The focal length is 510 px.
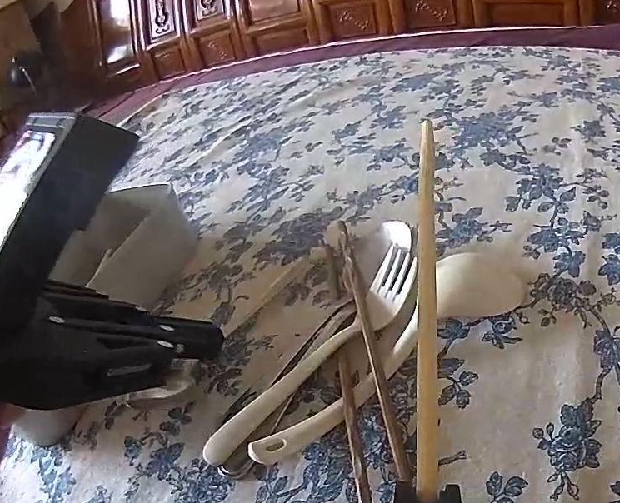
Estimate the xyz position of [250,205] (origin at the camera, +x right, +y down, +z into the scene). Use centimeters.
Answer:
(-5.2, -4.1, 44.0)

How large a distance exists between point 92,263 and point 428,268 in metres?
0.37

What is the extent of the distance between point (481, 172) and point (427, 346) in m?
0.27

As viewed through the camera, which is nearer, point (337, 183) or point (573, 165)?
point (573, 165)

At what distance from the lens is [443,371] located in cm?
23.7

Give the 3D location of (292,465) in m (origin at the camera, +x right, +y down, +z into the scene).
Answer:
(-0.011, 0.097, 0.222)

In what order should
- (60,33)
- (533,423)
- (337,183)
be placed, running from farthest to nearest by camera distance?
(60,33), (337,183), (533,423)

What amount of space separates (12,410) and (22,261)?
0.06 meters

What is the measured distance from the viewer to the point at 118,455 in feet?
0.87

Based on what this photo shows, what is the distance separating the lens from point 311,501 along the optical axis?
20.4 centimetres

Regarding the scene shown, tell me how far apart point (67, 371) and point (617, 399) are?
9.04 inches

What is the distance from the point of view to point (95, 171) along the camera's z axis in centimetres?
17.3

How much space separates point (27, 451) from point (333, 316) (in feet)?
0.75

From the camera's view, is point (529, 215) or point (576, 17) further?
point (576, 17)

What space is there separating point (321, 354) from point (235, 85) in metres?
0.66

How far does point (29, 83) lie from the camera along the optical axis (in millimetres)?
1766

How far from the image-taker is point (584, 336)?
22.5 cm

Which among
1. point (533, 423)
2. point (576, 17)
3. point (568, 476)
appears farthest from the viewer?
point (576, 17)

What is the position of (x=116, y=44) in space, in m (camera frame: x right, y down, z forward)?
(-0.787, -0.841, 1.819)

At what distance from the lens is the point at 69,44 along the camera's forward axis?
1934mm

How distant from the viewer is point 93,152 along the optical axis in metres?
0.17

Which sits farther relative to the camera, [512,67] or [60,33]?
[60,33]

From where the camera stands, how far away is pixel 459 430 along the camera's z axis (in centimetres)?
20.8
